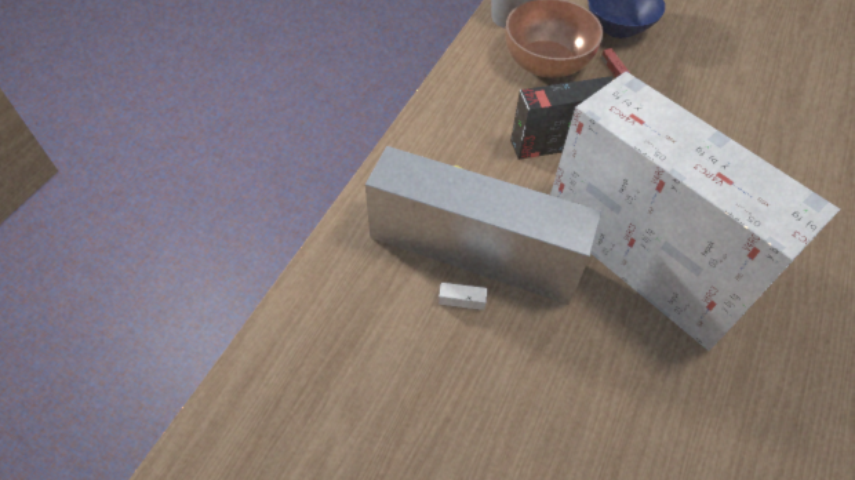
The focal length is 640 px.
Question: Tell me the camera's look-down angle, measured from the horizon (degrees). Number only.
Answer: 57

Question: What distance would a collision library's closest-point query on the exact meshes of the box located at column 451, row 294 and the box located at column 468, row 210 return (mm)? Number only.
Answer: 24

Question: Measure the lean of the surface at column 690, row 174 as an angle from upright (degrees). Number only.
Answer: 90

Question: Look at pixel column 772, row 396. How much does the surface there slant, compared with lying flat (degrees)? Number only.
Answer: 0

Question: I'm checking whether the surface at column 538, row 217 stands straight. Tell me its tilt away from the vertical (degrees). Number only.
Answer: 90

